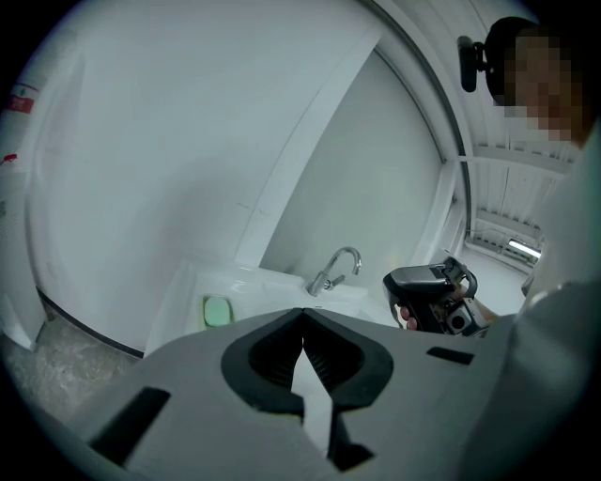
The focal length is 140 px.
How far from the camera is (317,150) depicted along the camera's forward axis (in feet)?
2.002

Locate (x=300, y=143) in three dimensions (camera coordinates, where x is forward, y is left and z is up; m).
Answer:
(0.430, -0.003, 0.330)

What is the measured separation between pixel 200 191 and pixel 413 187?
1505 mm

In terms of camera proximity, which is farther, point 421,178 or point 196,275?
point 421,178

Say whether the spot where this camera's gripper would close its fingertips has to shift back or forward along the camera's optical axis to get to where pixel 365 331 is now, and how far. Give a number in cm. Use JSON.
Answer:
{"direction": "back", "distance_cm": 4.0}

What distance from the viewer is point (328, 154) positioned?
2.087ft

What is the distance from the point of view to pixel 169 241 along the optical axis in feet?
1.179

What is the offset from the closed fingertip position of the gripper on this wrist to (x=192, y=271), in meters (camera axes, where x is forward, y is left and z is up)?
(0.253, 0.334, -0.041)

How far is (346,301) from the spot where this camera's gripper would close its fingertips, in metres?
0.680

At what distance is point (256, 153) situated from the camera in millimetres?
390

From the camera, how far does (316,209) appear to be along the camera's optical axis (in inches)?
27.87

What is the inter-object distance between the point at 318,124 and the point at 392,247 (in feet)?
3.719

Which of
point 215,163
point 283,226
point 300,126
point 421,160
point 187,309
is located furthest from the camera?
point 421,160

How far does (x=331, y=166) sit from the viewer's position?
2.173ft

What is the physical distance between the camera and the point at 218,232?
0.418 meters

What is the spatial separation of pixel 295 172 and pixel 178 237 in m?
0.438

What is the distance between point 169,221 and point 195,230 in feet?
0.296

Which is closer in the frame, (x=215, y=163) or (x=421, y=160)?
(x=215, y=163)

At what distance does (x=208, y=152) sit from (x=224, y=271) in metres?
0.371

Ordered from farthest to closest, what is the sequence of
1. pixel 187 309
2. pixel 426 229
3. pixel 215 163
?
pixel 426 229 → pixel 215 163 → pixel 187 309

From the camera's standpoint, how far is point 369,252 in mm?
998

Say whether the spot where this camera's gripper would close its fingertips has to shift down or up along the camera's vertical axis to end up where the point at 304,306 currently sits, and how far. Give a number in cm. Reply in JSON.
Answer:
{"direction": "down", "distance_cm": 20.7}

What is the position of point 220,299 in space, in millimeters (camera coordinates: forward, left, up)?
(338, 216, -161)

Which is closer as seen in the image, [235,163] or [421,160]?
[235,163]

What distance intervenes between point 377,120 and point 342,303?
111.0 cm

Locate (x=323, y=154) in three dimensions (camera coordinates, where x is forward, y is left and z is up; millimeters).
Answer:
(626, -114, 417)

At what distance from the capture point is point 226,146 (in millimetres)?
348
